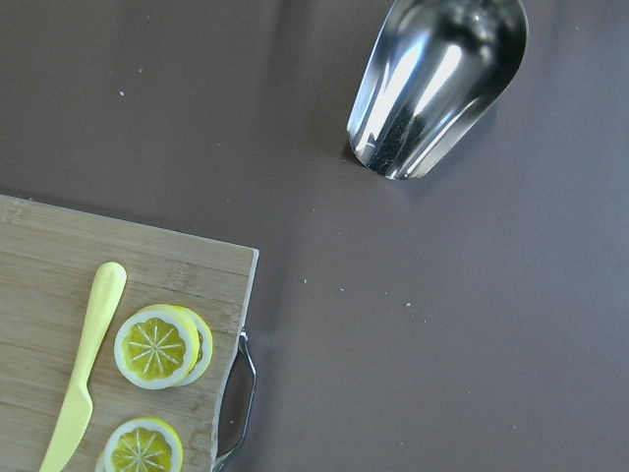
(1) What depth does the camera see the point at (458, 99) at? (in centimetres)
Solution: The depth is 32.2 centimetres.
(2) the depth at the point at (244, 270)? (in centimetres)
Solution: Looks like 33.9 centimetres.
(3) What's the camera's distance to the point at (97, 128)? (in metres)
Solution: Its depth is about 0.359 metres.
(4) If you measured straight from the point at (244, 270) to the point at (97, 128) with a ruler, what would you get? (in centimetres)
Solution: ~16.4 centimetres
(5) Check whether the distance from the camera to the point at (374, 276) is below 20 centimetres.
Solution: no
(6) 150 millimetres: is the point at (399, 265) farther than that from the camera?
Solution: yes
